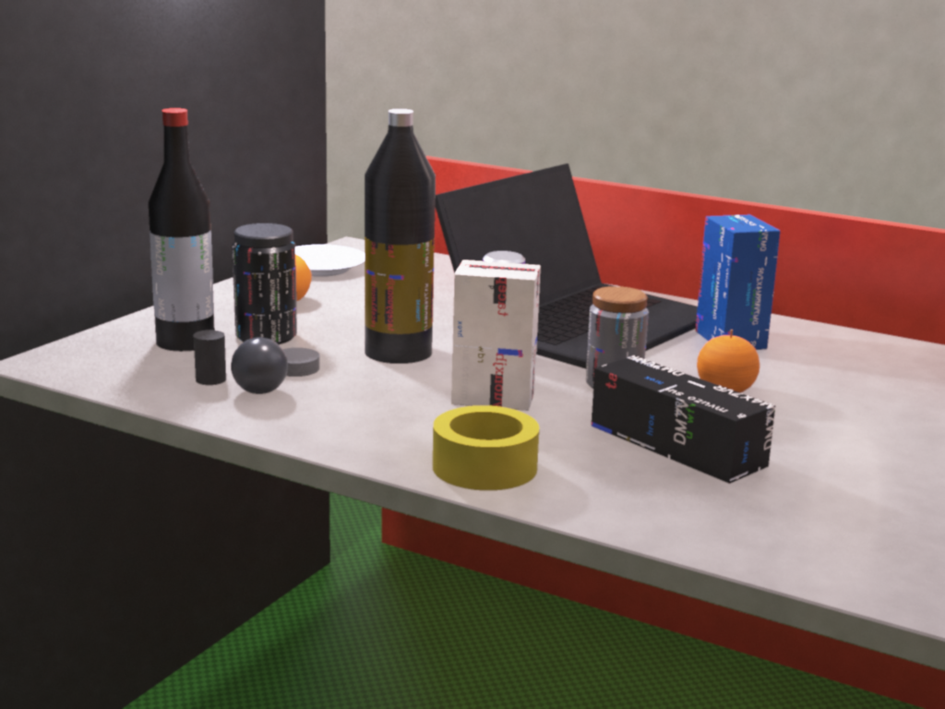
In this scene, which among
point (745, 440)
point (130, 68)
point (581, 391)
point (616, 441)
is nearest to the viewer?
point (745, 440)

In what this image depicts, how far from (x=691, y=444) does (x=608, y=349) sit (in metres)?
0.22

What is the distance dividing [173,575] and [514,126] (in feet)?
8.27

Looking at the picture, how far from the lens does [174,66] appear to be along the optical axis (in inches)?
73.70

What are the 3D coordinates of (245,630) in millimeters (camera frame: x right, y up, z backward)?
(-392, -474, -2266)

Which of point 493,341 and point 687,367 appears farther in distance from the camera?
point 687,367

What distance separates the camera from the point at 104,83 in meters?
1.76

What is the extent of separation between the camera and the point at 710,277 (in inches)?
69.33

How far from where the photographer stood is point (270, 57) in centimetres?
205.5

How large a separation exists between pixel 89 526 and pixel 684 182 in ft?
9.91

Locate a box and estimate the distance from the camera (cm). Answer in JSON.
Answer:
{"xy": [683, 417], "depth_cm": 138.2}

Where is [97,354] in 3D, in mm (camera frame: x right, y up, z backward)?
(-475, 1, -1666)

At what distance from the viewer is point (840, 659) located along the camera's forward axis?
2.15 m

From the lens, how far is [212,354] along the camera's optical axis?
1563 mm

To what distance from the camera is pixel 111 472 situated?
1918mm

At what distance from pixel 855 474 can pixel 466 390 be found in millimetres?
444

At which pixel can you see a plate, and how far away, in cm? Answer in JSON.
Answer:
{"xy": [329, 258], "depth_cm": 209.4}

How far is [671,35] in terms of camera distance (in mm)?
4318

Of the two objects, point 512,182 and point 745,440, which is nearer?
point 745,440
